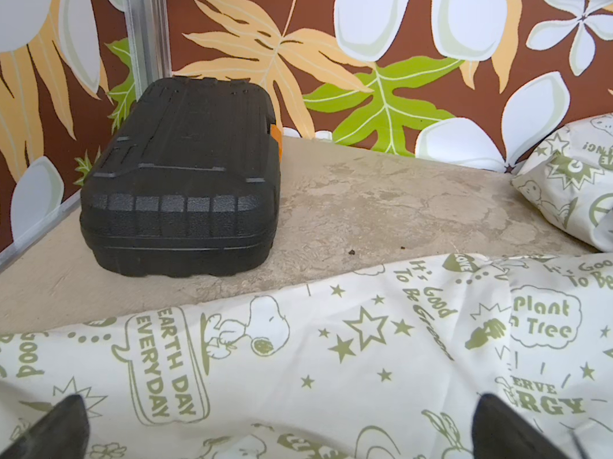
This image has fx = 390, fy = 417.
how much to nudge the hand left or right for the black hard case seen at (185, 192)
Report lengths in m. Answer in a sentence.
Taken left-right from the claw, the black hard case seen at (185, 192) is located 0.063m left.
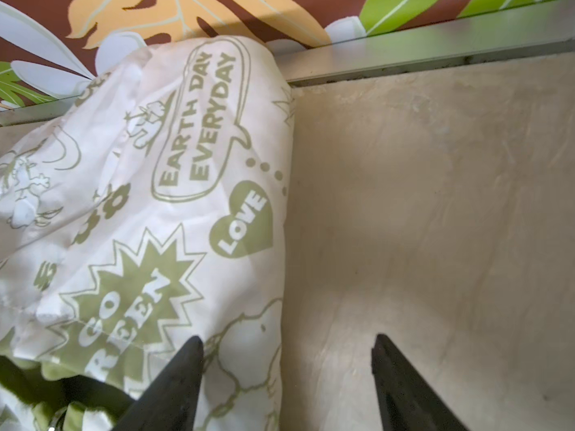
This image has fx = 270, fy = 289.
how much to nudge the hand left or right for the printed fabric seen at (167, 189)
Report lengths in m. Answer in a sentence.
Taken left-right from the claw, the printed fabric seen at (167, 189) is located 0.050m left.
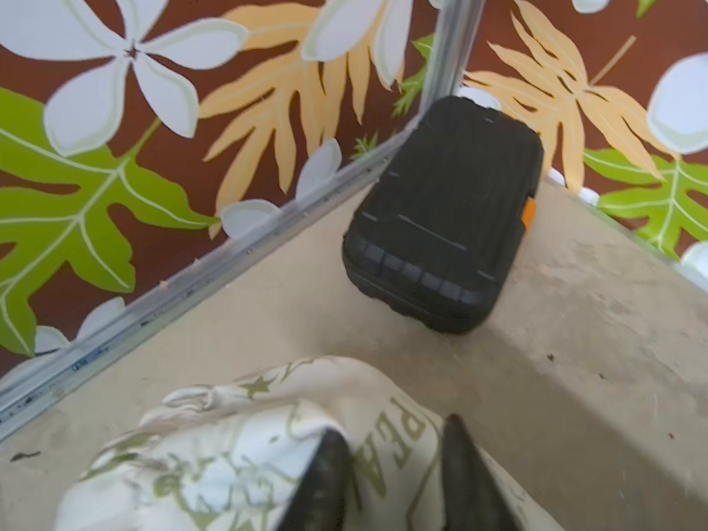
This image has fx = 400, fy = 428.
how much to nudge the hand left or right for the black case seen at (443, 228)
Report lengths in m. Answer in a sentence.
Taken left-right from the claw, the black case seen at (443, 228) is located 0.042m right.
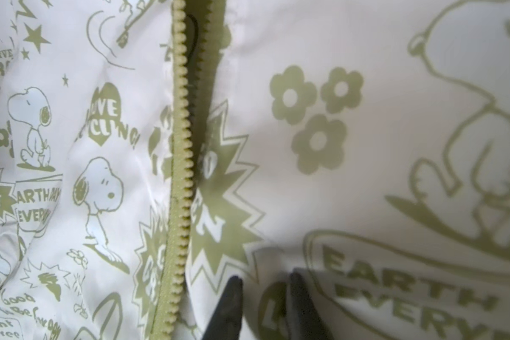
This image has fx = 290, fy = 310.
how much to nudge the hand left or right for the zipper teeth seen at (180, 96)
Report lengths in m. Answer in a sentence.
Taken left-right from the claw, the zipper teeth seen at (180, 96) is located 0.028m left.
